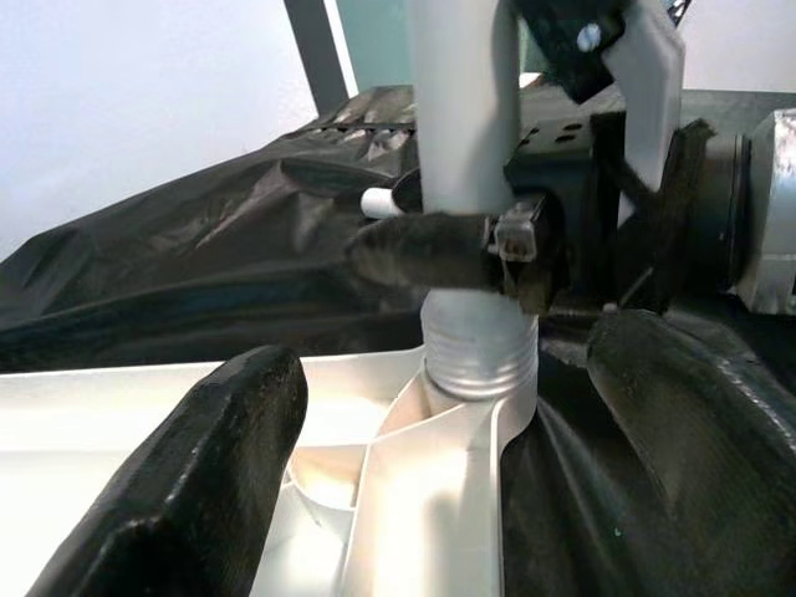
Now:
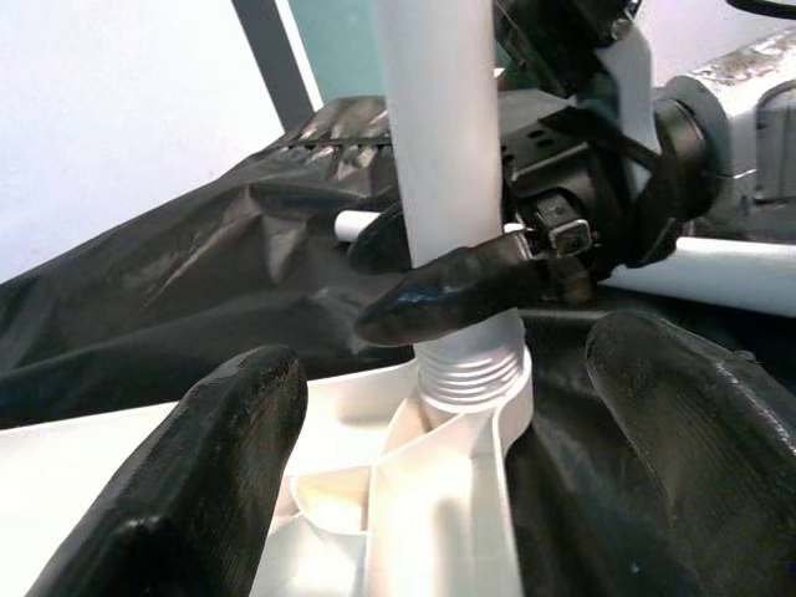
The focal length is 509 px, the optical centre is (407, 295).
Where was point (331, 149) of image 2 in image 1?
[363, 132]
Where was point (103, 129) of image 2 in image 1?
[146, 97]
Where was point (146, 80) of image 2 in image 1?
[190, 52]
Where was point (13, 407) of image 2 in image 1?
[43, 347]
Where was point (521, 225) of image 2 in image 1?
moved
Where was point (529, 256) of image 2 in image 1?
moved
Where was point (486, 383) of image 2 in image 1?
moved
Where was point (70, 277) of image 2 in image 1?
[104, 234]
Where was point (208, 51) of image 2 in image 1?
[251, 29]
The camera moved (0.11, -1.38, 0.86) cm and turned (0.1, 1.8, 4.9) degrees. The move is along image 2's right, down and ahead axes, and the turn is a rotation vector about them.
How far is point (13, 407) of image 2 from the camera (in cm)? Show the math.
In image 1: (43, 347)
Lens distortion: small
Corrected for the turn = (43, 347) rotated by (-0.1, -1.8, -4.9) degrees = (24, 381)
Parallax in y = 381 - 407 = -26 px
Pixels from centre = 381 - 295 = 86 px
Depth = (focal length * move down - pixels from centre * move ahead) / parallax = (509 * (-1.38) - 86 * 0.86) / (-26) = (-702.42 - 73.96) / (-26) = -776.38 / (-26) = 29.9 cm
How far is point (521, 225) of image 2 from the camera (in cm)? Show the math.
In image 1: it moved, so can't triangulate
Depth ~ 18.0 cm
